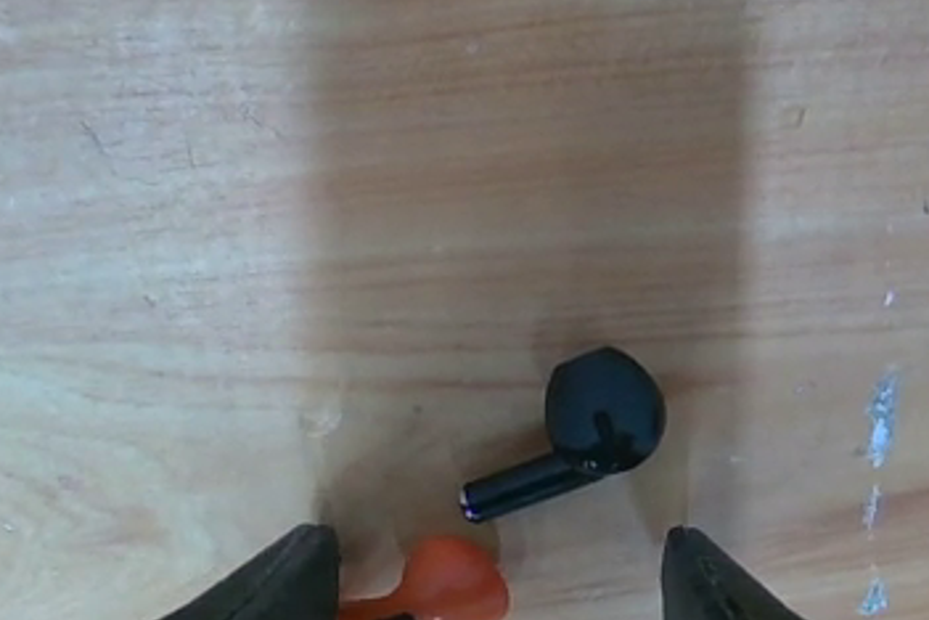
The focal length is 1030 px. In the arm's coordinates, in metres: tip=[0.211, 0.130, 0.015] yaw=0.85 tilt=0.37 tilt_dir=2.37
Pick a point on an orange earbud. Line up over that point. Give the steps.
Orange earbud: at (424, 589)
Where the gripper would land: (498, 558)
Offset right in the picture ≈ -0.010 m
Offset up in the picture ≈ -0.004 m
Picture right, in the arm's axes = (cos(yaw), sin(yaw)) = (cos(0.85), sin(0.85)) = (0.660, 0.751)
Picture up, in the arm's axes = (-sin(yaw), cos(yaw)) = (-0.751, 0.660)
Move = offset right · picture right + offset up · picture up = -0.010 · (0.660, 0.751) + (-0.004) · (-0.751, 0.660) = (-0.004, -0.010) m
Target = tip + move = (0.211, 0.130) + (-0.004, -0.010) = (0.207, 0.120) m
Distance to move = √((-0.004)² + (-0.010)²) = 0.011 m
Lined up before the move (within 0.02 m)? 0.011 < 0.02, so yes
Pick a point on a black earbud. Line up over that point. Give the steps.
Black earbud: at (573, 430)
Where the gripper would land: (498, 558)
Offset right in the picture ≈ 0.010 m
Offset up in the picture ≈ 0.023 m
Picture right, in the arm's axes = (cos(yaw), sin(yaw)) = (cos(0.85), sin(0.85)) = (0.660, 0.751)
Picture up, in the arm's axes = (-sin(yaw), cos(yaw)) = (-0.751, 0.660)
Move = offset right · picture right + offset up · picture up = 0.010 · (0.660, 0.751) + 0.023 · (-0.751, 0.660) = (-0.011, 0.023) m
Target = tip + move = (0.211, 0.130) + (-0.011, 0.023) = (0.200, 0.153) m
Distance to move = √((-0.011)² + 0.023²) = 0.025 m
Lined up before the move (within 0.02 m)? 0.025 ≥ 0.02, so no
